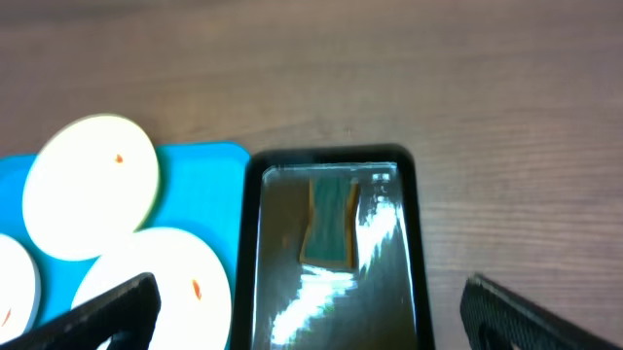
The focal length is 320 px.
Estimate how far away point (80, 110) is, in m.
0.518
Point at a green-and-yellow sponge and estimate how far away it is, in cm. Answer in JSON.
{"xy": [331, 219], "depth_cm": 37.1}
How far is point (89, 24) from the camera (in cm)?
61.1
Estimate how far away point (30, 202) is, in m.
0.420
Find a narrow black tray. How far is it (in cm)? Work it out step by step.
Position in the image: (248, 244)
Endpoints: (238, 246), (422, 246)
Apparent size = 422 − 238 = 184 px
Actual size ≈ 20.3 cm
Depth = focal length × actual size ÷ apparent size = 320 × 20.3 ÷ 184 = 35.3 cm
